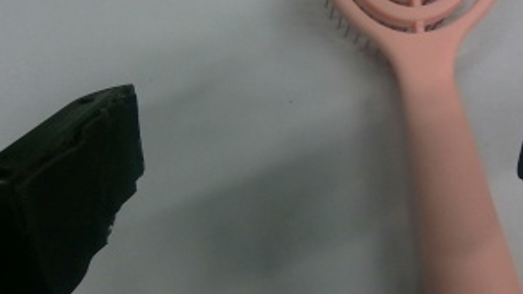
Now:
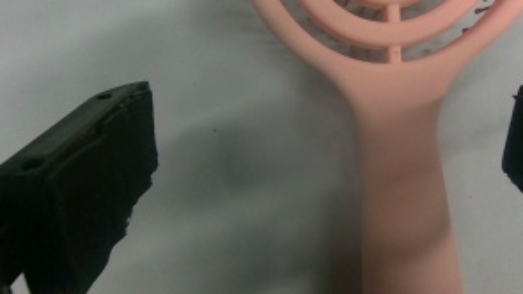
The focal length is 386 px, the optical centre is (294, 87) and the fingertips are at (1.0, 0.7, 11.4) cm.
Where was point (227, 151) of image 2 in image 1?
[298, 118]
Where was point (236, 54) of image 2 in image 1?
[307, 49]
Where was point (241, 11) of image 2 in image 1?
[312, 21]
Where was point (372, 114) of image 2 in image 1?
[409, 66]
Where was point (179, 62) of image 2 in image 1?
[264, 56]
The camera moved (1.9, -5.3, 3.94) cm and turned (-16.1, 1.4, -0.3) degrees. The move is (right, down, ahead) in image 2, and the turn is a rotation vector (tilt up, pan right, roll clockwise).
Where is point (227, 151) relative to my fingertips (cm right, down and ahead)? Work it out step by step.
Match in image 1: (298, 118)
Lens distortion: small
Without the rotation = (298, 118) rotated by (16.1, -1.4, 0.3) degrees = (289, 8)
Shift in y = 8 - 151 = -143 px
Pixels from centre = 8 - 87 = -79 px
Depth = (focal length × move down - pixels from centre × move ahead) / shift = (386 × (-5.3) - (-79) × 3.94) / (-143) = (-2045.8 - (-311.26)) / (-143) = -1734.54 / (-143) = 12.1 cm
Right of the camera = (x - centre x) × depth / focal length = (227 - 294) × 12.1 / 386 = -2.1 cm
Down from the camera = (y - centre y) × depth / focal length = (151 - 87) × 12.1 / 386 = 2.0 cm
Offset = (right, down, depth) - fingertips = (-2.1, 2.0, 12.1) - (1.0, 0.7, 11.4) = (-3.1, 1.3, 0.7) cm
Would closing now pinch that exact spot? maybe
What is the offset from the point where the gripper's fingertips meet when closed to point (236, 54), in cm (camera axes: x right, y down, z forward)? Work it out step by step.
Match in image 1: (307, 49)
Lens distortion: small
Without the rotation = (307, 49) rotated by (16.1, -1.4, 0.3) degrees = (299, -67)
Shift in y = -67 - 54 = -121 px
Pixels from centre = -67 - 87 = -154 px
Depth = (focal length × move down - pixels from centre × move ahead) / shift = (386 × (-5.3) - (-154) × 3.94) / (-121) = (-2045.8 - (-606.76)) / (-121) = -1439.04 / (-121) = 11.9 cm
Right of the camera = (x - centre x) × depth / focal length = (236 - 294) × 11.9 / 386 = -1.8 cm
Down from the camera = (y - centre y) × depth / focal length = (54 - 87) × 11.9 / 386 = -1.0 cm
Offset = (right, down, depth) - fingertips = (-1.8, -1.0, 11.9) - (1.0, 0.7, 11.4) = (-2.8, -1.7, 0.5) cm
Would closing now pinch that exact spot? maybe
